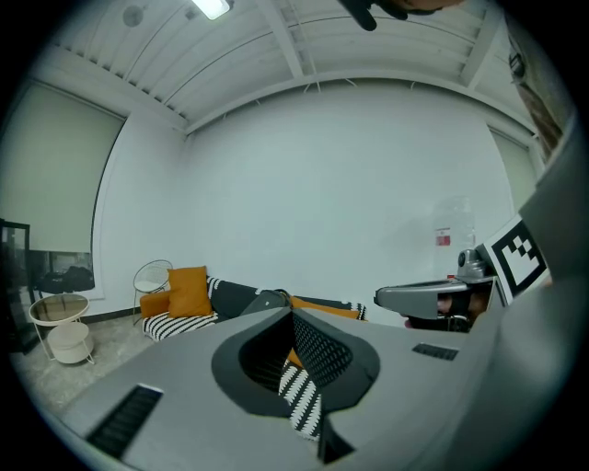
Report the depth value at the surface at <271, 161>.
Around 119.3 cm

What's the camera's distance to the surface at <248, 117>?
Around 135.5 cm

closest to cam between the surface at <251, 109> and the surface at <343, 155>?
The surface at <343, 155>

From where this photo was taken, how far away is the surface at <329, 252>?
Around 98.4 cm

